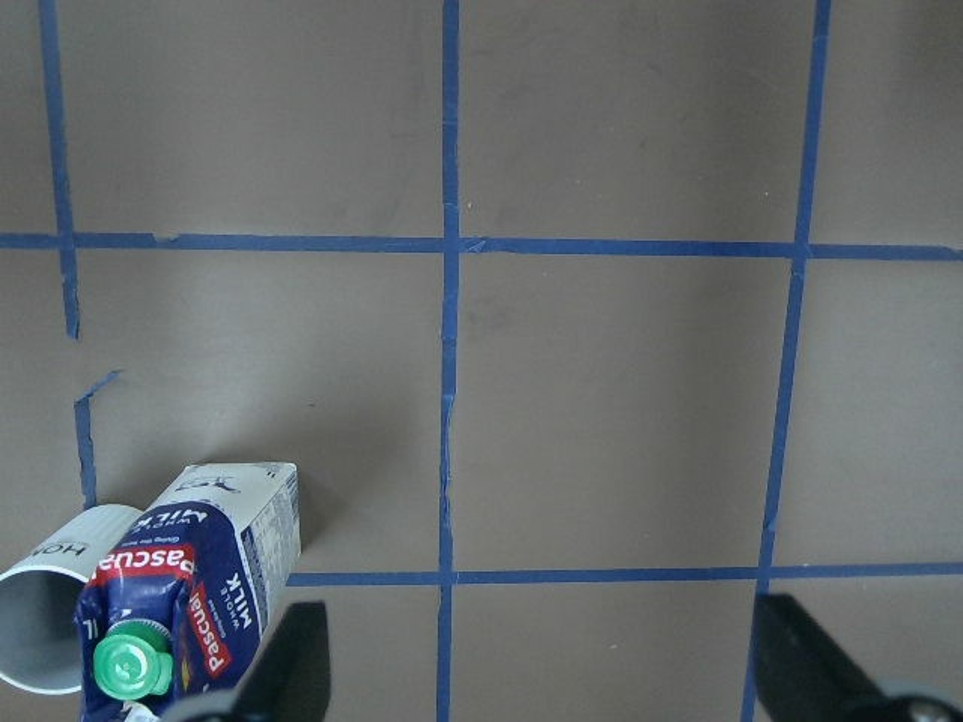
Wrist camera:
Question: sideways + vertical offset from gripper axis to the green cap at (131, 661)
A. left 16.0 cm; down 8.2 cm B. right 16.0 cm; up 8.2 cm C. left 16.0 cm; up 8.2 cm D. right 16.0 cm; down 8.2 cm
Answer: A

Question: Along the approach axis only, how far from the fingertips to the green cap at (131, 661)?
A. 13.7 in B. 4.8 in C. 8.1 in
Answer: B

